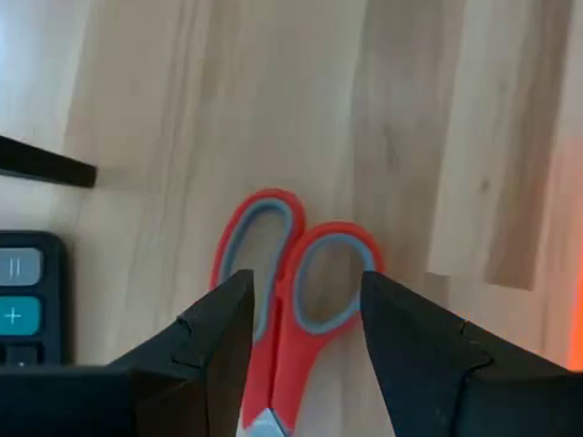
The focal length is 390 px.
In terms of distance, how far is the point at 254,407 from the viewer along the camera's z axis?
17.2 centimetres

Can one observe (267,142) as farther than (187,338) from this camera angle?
Yes

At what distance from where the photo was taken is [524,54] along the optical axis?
0.174 meters

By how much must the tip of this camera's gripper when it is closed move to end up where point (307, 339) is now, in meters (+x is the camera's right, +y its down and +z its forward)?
(0.001, 0.032, 0.060)

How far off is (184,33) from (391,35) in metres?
0.098

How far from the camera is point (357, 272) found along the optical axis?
174mm

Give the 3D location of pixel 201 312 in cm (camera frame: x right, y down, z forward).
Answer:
(-1.8, 1.9, 7.7)

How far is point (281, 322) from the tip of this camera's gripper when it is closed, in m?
0.069

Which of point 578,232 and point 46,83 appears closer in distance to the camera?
point 578,232

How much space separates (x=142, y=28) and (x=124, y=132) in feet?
0.172

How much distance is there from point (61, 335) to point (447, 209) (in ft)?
0.595

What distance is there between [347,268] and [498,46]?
0.118 m

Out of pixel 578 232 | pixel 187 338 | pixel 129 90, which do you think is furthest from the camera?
pixel 129 90

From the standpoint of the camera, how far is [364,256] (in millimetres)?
172

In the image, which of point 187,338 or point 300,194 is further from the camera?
point 300,194

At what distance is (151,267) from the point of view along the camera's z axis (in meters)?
0.182

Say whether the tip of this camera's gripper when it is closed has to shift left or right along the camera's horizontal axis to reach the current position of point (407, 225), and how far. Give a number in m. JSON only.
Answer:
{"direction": "right", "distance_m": 0.044}

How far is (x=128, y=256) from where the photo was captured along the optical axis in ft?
0.601

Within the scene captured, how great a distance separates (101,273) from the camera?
184mm

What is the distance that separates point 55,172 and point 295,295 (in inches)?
4.44

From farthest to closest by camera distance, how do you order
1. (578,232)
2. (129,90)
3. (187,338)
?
(129,90)
(578,232)
(187,338)

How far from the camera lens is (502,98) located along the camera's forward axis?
174 mm

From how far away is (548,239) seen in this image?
0.554 feet

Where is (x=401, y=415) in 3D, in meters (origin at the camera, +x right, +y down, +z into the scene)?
(0.023, 0.041, 0.082)

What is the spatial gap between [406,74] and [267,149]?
0.231ft

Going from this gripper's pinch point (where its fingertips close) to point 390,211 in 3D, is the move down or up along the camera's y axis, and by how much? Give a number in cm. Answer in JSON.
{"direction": "up", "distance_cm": 2.3}

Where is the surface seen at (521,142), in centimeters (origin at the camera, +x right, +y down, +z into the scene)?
(9.9, -3.3, 17.2)
